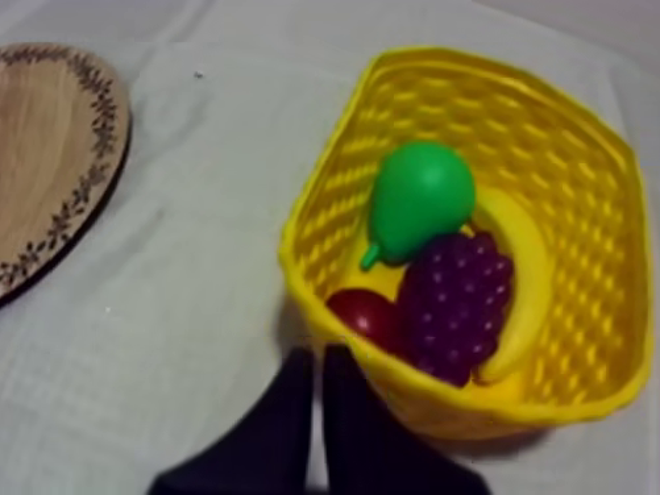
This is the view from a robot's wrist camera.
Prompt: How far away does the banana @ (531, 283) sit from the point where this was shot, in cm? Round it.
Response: The banana @ (531, 283) sits about 30 centimeters away.

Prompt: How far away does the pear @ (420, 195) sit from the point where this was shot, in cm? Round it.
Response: The pear @ (420, 195) sits about 29 centimeters away.

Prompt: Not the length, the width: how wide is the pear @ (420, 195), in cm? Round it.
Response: 6 centimeters, roughly.

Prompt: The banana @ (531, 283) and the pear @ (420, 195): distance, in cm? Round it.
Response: About 9 centimeters apart.

